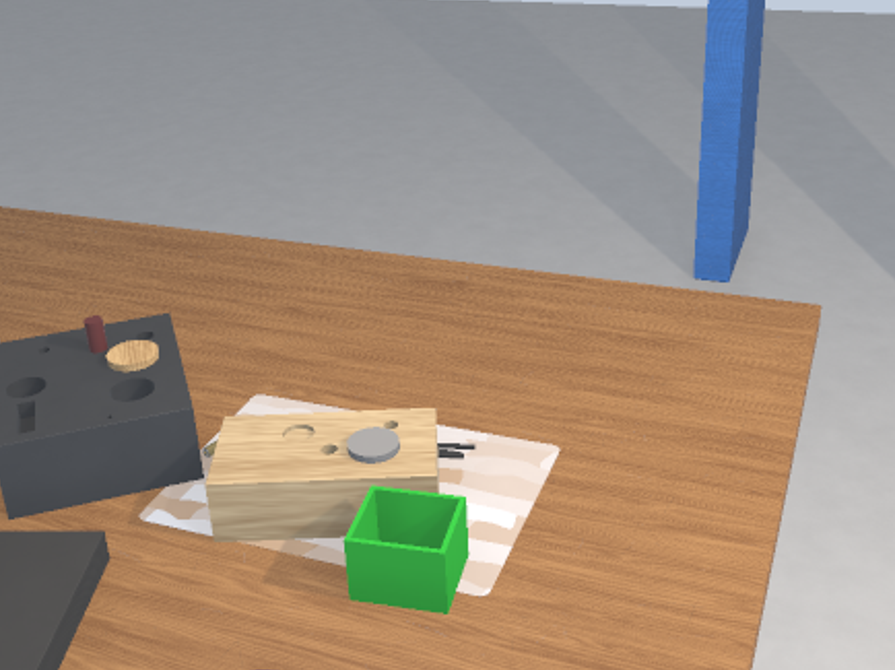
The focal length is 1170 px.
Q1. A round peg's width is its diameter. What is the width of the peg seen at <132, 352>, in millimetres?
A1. Roughly 50 millimeters

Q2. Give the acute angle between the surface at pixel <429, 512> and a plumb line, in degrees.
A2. Roughly 0°

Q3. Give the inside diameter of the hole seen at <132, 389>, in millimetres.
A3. Roughly 43 millimeters

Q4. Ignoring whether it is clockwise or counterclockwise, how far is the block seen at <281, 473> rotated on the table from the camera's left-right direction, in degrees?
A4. Roughly 1°

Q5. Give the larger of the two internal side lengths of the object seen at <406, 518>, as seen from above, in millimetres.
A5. Roughly 72 millimeters

